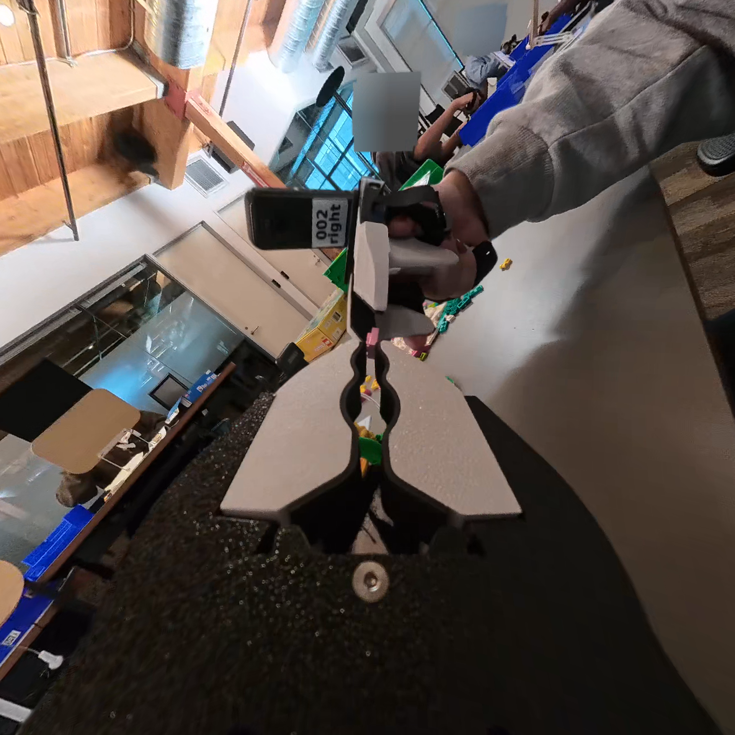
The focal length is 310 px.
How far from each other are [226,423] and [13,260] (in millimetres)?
3005

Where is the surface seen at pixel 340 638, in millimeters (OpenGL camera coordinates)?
(-4, -38, -43)

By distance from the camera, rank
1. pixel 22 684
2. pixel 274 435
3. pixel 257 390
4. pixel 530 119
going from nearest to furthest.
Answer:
pixel 274 435 < pixel 530 119 < pixel 22 684 < pixel 257 390

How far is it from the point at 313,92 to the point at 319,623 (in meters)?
5.958

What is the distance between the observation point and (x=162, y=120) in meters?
3.427

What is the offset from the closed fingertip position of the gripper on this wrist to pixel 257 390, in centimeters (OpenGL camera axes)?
(-153.2, -32.6, -414.7)

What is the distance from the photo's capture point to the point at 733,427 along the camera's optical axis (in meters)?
0.118

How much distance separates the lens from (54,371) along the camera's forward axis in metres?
1.271

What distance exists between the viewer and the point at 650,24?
0.213m

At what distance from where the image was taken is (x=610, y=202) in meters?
0.285

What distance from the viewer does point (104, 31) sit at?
2.674 meters

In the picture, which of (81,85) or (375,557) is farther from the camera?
(81,85)

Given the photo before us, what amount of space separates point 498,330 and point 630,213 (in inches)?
5.32

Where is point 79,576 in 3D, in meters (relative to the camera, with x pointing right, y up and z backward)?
(-1.272, -0.922, -1.362)

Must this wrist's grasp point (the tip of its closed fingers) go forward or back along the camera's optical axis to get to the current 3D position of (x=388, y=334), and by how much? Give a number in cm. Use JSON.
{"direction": "forward", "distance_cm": 5.1}

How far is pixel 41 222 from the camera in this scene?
3160mm

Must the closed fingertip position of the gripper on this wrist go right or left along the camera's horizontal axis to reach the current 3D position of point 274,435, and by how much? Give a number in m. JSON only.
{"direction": "left", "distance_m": 0.025}

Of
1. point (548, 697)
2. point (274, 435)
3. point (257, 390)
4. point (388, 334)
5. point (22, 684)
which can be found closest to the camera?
point (548, 697)

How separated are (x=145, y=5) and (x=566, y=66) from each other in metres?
3.381

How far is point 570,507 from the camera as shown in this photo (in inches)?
2.56

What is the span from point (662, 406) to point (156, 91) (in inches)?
179.31

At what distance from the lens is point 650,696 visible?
1.63 inches

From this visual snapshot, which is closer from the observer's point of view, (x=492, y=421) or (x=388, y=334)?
(x=492, y=421)

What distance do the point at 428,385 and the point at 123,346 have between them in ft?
14.270

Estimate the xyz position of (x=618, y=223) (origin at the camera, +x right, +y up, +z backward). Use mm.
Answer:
(206, 118, -253)

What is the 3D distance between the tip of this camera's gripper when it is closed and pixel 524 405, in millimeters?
120

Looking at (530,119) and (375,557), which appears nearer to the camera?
(375,557)
